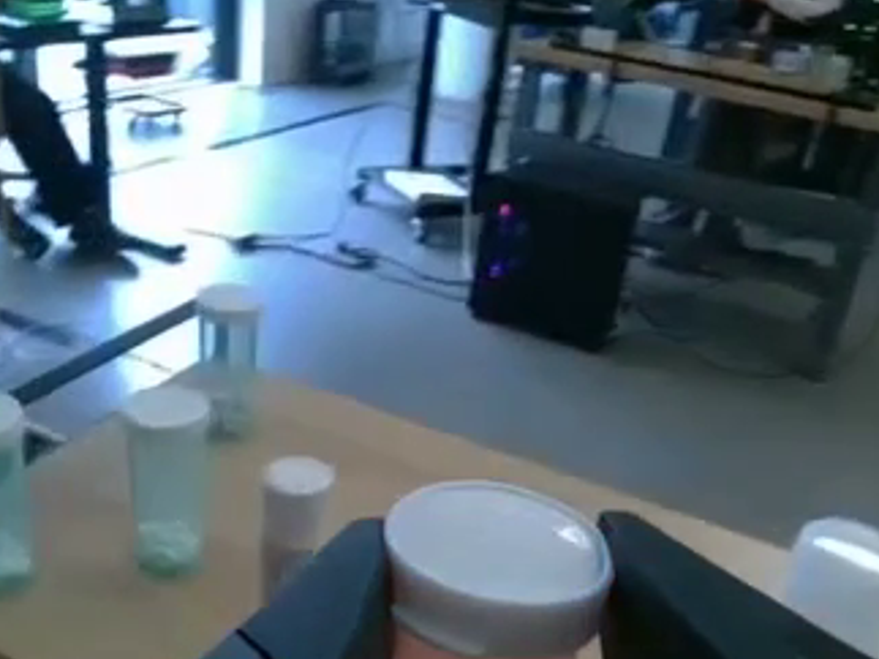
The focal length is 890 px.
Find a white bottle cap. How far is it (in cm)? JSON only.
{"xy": [300, 477], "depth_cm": 23.2}
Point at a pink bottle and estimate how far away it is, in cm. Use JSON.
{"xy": [499, 562], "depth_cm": 9.6}
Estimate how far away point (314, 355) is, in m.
2.554
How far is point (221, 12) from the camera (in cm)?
477.6
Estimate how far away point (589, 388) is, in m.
2.600
